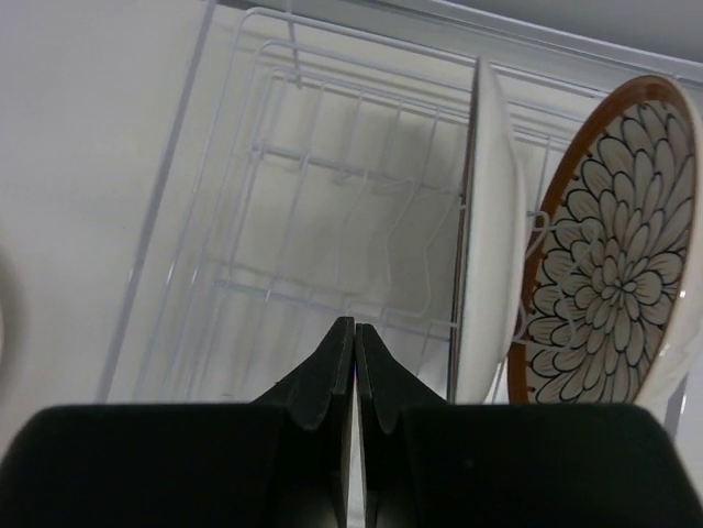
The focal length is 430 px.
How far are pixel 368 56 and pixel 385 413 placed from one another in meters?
0.344

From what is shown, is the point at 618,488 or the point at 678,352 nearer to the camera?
the point at 618,488

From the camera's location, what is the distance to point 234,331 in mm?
339

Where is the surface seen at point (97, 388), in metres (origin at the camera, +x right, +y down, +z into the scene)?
(-0.205, 0.093, 0.334)

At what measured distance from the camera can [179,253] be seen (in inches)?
13.39

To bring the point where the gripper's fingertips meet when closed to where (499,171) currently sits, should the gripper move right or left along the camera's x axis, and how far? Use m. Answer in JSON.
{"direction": "right", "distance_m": 0.056}

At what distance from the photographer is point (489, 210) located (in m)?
0.159

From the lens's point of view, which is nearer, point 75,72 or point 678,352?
point 678,352

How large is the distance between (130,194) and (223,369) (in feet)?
0.519

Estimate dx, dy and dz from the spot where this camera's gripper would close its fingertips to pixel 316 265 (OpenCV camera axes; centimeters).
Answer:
(-3.1, -2.4, 19.4)

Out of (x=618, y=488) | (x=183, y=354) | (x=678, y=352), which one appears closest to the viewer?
(x=618, y=488)

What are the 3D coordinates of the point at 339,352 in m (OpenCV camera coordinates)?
(-0.005, 0.021, 0.111)

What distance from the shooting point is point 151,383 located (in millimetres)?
335

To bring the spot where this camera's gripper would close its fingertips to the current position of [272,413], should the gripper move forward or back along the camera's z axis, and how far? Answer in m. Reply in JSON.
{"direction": "back", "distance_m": 0.114}

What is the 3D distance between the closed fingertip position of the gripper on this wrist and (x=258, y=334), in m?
0.207

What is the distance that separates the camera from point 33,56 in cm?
34.8

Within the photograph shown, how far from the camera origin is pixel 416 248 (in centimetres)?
34.6

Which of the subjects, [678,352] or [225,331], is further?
[225,331]

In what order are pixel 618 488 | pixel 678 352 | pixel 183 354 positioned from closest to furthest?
1. pixel 618 488
2. pixel 678 352
3. pixel 183 354

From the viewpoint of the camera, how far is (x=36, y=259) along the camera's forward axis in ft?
1.110

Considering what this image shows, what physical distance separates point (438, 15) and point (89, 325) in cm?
37.8

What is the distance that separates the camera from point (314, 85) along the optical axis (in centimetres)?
35.2

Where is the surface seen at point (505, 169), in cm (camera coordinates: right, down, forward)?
(5.6, -3.8, 16.5)

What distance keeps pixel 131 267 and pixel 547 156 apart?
0.345 m

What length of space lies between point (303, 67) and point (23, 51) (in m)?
0.227

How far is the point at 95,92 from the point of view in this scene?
34.7cm

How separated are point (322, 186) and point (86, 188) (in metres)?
0.189
